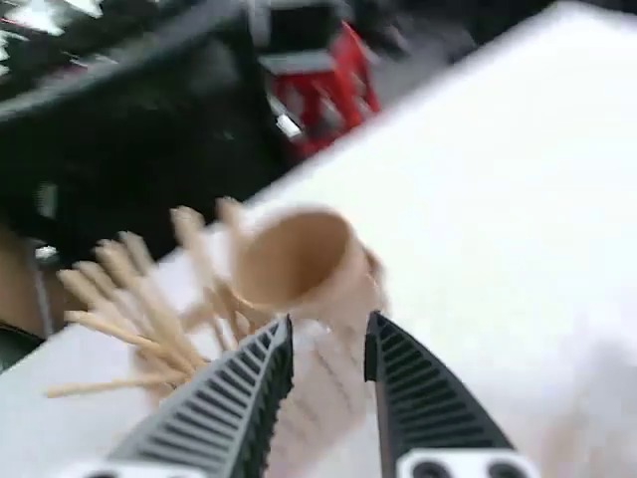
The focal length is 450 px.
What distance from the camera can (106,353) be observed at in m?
0.484

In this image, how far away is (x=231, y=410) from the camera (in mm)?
90

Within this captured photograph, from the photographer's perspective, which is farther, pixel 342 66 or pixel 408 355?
pixel 342 66

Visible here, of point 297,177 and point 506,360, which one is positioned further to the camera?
point 297,177

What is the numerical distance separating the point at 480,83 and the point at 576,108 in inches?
4.71

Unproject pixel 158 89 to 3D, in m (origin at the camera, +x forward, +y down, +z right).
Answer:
(0.628, -0.212, -0.224)

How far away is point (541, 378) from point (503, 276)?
0.300 feet

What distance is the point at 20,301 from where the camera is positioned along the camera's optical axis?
123.3 cm

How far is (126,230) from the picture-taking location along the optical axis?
2.559 ft

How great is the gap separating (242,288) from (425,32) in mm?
2284

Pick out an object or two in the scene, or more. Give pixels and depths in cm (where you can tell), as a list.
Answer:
- cup [290,259]: 28.9 cm
- standing sticks [130,300]
- basket [350,300]: 24.3 cm

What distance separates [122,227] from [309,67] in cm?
91.7

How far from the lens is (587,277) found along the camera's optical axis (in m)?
0.364

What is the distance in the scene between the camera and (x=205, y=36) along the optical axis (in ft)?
1.991

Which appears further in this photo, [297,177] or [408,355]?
[297,177]

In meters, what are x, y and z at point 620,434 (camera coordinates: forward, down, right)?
(0.288, 0.125, 0.194)

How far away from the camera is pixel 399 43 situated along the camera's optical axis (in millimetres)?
2216

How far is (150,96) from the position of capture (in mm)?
629
